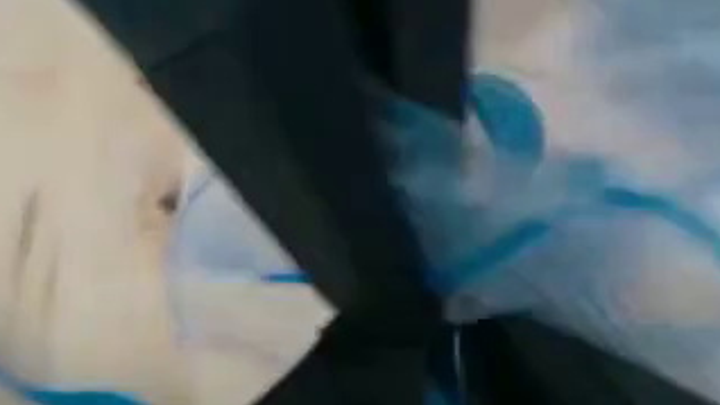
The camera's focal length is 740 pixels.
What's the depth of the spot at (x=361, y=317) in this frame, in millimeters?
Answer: 75 millimeters.
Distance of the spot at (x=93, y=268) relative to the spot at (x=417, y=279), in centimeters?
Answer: 20.5 centimeters.
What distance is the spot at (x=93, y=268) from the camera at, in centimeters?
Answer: 26.1 centimeters.
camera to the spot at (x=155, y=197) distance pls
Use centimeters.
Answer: 27.7 centimeters.
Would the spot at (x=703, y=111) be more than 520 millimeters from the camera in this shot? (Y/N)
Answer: N.
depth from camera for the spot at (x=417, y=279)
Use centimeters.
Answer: 8.2 centimeters.
